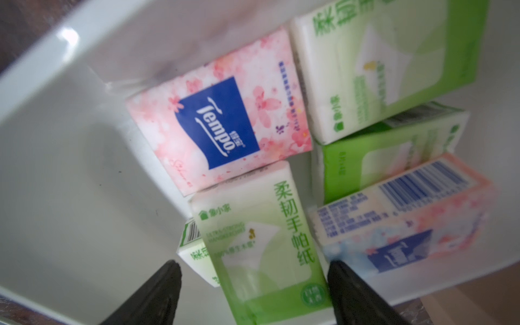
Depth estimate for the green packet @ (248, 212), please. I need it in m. 0.088 m, roughly.
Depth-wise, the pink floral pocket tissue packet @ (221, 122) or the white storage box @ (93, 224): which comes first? The pink floral pocket tissue packet.
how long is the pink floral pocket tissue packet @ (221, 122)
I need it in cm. My estimate is 7.2 cm.
